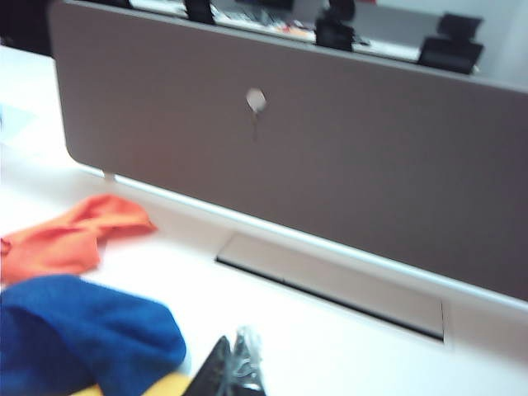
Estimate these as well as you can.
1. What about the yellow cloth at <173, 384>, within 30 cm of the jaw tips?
No
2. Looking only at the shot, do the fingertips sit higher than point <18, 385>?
Yes
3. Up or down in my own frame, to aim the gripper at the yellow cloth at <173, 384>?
Down
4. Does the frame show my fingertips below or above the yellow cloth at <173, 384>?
Above
